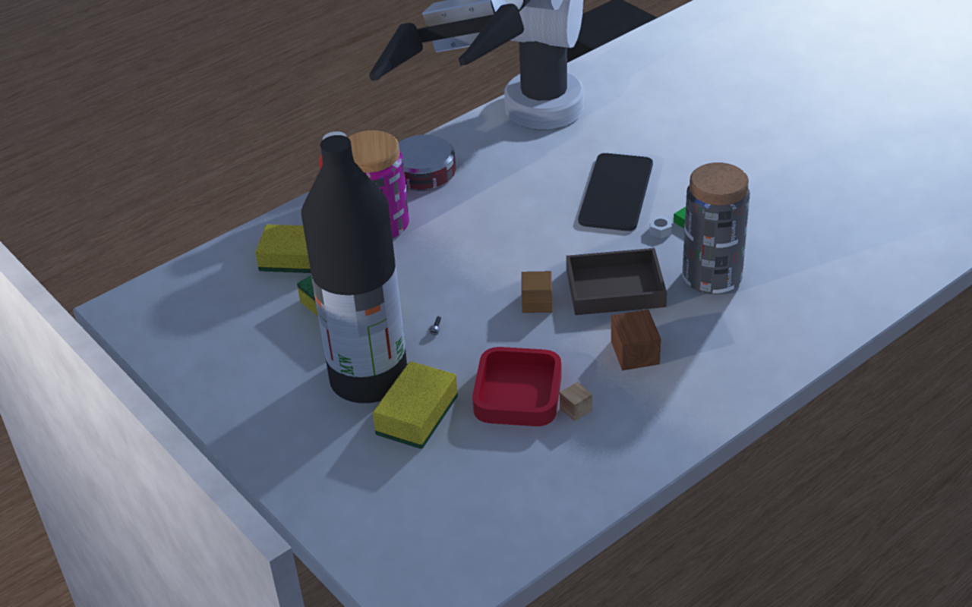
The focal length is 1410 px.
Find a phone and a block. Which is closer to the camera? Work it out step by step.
Phone: pixel (616, 192), depth ≈ 179.1 cm
Block: pixel (536, 291), depth ≈ 161.5 cm
Compare the depths: 161.5 < 179.1
Closer: block
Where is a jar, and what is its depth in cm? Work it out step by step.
Location: (715, 228)
Opposite edges: (710, 293), (720, 163)
Apparent size = √((720 - 710)² + (293 - 163)²) = 130 px
Actual size ≈ 15.3 cm
Distance = focal length · actual size / apparent size = 1410 · 15.3 / 130 = 165.9 cm
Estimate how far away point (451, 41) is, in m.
1.522
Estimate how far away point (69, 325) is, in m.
1.266
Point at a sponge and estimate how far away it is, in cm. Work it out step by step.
Location: (415, 404)
Opposite edges: (391, 439), (438, 370)
Apparent size = √((438 - 391)² + (439 - 370)²) = 83 px
Actual size ≈ 9.2 cm
Distance = focal length · actual size / apparent size = 1410 · 9.2 / 83 = 156.3 cm
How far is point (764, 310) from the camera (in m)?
1.621
